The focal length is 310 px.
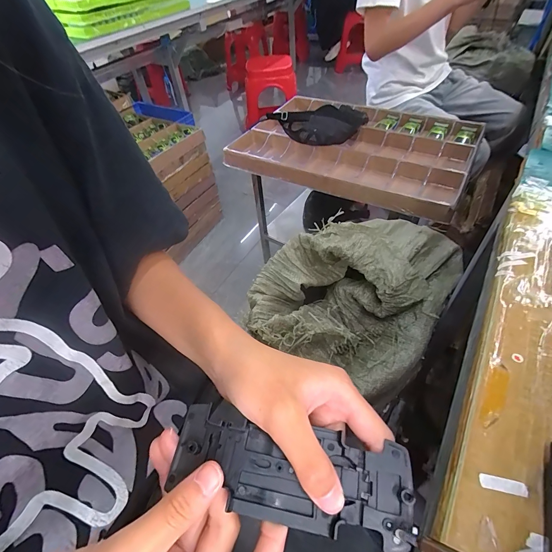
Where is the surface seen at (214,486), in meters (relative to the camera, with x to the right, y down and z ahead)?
(-0.030, 0.104, 0.153)

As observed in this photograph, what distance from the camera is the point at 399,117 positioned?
3.284ft

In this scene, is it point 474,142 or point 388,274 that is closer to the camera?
point 388,274

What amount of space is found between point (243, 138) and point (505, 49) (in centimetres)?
137.6

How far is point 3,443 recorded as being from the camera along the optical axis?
8.34 inches

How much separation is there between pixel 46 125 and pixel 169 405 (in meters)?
0.259

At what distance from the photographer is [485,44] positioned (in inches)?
59.09

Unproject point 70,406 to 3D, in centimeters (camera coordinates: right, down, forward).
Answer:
(-15.7, 10.0, 23.7)

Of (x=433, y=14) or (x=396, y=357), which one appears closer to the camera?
(x=396, y=357)

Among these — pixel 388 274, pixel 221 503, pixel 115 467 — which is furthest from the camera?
pixel 388 274

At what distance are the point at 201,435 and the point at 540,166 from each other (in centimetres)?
41.7

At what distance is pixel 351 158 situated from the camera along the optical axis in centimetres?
86.9

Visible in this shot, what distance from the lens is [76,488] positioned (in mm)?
252

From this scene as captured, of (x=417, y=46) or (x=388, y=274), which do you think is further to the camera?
(x=417, y=46)

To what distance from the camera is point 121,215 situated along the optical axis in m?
0.241

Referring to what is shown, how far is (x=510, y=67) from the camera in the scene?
1.421m

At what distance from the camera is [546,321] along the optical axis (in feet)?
0.682

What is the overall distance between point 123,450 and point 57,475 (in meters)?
0.050

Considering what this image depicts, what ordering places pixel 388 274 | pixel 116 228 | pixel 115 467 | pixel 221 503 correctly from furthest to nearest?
pixel 388 274 > pixel 115 467 > pixel 116 228 > pixel 221 503

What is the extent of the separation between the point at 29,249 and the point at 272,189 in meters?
1.536

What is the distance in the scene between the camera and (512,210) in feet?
0.945

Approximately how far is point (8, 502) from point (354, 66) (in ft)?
9.540

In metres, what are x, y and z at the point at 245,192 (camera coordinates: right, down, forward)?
(-0.174, -0.472, 1.752)
